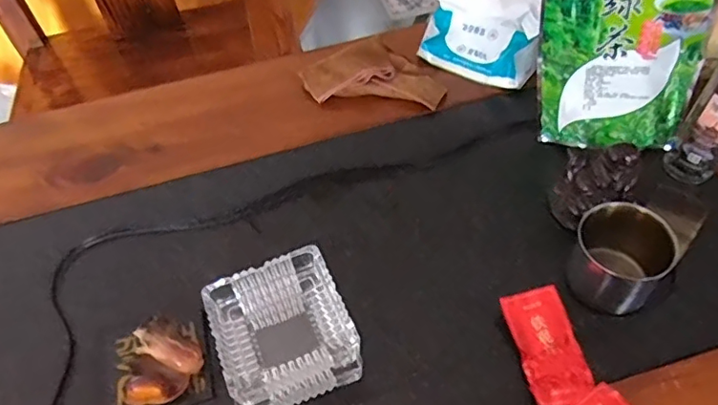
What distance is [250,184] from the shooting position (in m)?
0.708

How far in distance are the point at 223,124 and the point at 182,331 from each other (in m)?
0.290

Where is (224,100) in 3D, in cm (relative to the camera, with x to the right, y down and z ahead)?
(-18.4, -14.0, 77.6)

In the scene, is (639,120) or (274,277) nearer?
(274,277)

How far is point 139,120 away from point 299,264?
350 mm

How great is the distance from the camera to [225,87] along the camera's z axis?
0.795 meters

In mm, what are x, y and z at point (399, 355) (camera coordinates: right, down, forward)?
(40, 150, 554)

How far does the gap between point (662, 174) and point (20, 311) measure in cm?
73.3

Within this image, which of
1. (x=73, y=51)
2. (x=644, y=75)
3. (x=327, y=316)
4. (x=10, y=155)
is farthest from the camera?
(x=73, y=51)

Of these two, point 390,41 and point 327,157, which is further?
point 390,41

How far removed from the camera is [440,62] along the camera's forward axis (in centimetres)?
79.9

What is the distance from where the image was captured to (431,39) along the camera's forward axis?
80.5cm

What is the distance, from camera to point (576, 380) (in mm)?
510

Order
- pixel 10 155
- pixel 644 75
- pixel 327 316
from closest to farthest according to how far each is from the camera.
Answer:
pixel 327 316
pixel 644 75
pixel 10 155

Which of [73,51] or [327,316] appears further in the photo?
[73,51]

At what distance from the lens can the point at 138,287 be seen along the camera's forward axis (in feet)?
2.093

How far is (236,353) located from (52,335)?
8.63 inches

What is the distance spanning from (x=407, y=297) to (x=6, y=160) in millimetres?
554

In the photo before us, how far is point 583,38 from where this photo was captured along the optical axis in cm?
65.0

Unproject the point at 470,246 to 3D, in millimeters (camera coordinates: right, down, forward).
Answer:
(123, 49, 625)

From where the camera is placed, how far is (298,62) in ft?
2.692

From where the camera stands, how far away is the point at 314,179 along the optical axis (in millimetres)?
704

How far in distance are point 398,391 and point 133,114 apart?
516 mm
